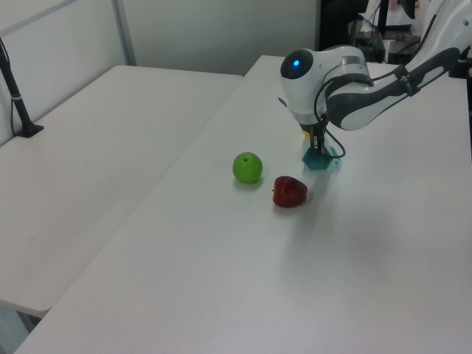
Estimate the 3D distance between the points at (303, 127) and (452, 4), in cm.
40.5
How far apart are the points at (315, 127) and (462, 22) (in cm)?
38.1
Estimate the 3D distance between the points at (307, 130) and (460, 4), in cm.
41.3
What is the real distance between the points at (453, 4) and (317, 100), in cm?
30.6
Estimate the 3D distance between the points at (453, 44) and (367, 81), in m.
0.16
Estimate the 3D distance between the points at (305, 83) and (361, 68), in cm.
11.4
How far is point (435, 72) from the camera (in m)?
0.82
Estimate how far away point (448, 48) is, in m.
0.79
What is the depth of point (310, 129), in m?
1.07
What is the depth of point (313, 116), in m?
1.00
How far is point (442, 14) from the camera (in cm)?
79.2
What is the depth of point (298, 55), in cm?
90.1
